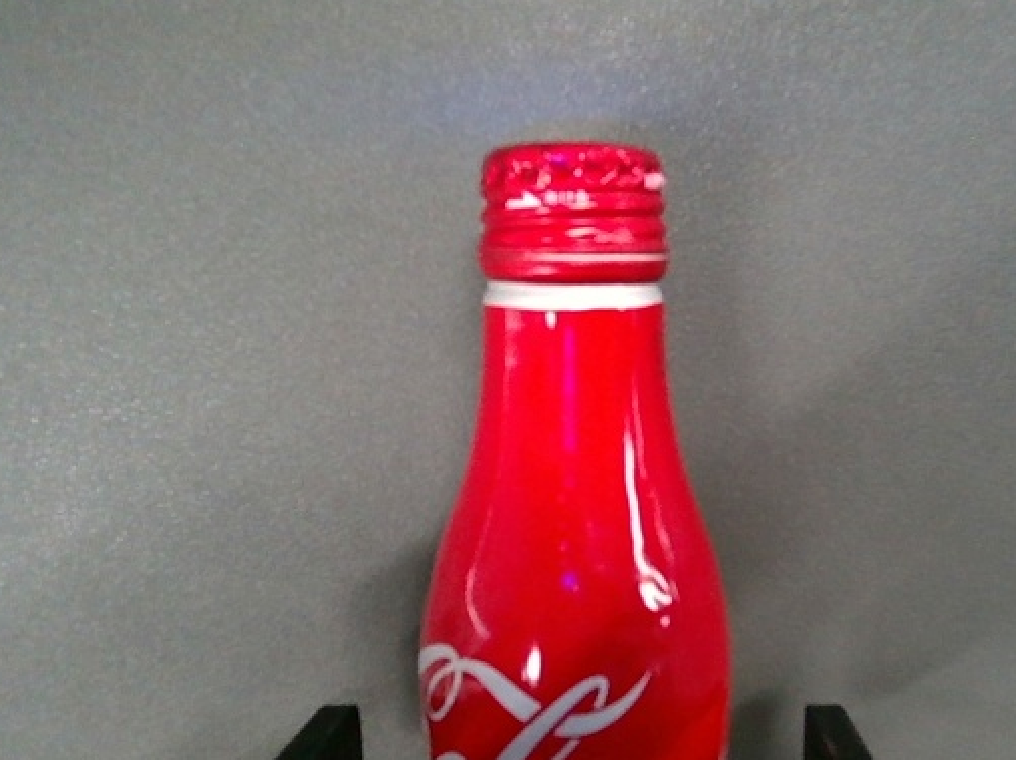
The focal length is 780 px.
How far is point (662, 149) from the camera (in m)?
0.137
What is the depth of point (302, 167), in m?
0.133
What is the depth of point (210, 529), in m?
0.147
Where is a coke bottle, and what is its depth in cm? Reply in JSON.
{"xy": [576, 574], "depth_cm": 10.6}
